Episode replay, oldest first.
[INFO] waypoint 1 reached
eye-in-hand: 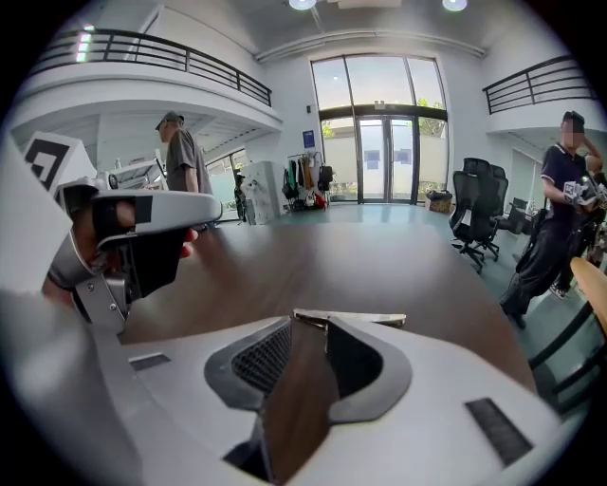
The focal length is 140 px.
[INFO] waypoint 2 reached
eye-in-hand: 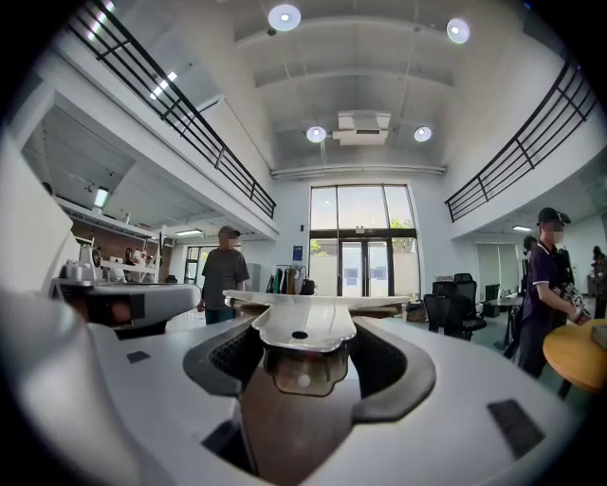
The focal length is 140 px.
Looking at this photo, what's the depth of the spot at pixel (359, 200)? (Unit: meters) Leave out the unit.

4.57

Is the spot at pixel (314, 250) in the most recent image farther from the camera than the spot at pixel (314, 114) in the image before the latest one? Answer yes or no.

Yes

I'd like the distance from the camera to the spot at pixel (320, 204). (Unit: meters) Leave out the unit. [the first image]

3.85

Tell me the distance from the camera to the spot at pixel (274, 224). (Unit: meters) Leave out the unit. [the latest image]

4.19

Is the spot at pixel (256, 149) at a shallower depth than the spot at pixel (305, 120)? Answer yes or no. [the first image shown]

No

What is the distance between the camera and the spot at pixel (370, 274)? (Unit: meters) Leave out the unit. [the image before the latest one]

0.30

